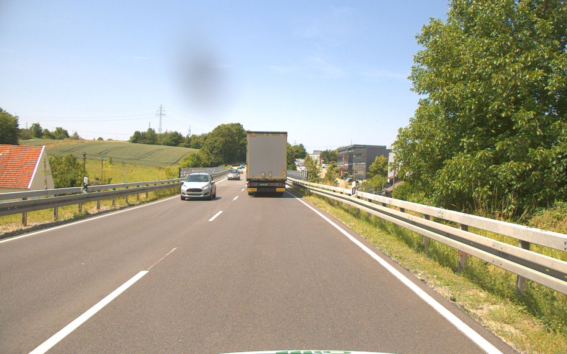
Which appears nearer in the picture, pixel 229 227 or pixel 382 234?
pixel 382 234

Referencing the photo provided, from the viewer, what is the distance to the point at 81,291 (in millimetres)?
6228

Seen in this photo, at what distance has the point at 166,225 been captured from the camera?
14002 mm

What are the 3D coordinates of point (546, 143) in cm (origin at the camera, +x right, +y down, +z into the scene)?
(887, -102, 1636)

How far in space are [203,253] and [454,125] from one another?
15722 millimetres

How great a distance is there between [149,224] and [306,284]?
880 cm

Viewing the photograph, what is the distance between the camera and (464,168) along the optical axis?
17218 mm

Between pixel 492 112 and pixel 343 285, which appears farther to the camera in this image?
pixel 492 112

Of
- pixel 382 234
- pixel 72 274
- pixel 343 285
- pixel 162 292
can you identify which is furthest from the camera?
pixel 382 234

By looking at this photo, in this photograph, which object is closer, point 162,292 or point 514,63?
point 162,292

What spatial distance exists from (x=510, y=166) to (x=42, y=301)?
14.4 meters

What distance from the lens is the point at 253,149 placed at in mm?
29257

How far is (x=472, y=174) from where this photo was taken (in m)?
16.8

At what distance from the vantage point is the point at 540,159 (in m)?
15.7

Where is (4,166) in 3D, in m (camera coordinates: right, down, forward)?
(-39.34, -1.01, 66.12)

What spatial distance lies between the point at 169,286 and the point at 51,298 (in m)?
1.42

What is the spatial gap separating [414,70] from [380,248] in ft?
54.8

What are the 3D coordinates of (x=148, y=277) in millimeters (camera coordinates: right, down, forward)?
(-2060, 1451, 7016)

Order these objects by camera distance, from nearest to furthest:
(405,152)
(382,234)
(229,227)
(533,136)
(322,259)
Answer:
(322,259), (382,234), (229,227), (533,136), (405,152)

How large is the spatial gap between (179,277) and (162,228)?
658cm

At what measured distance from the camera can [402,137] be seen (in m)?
24.2

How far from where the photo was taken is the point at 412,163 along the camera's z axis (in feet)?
75.9

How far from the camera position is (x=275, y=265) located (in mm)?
7951
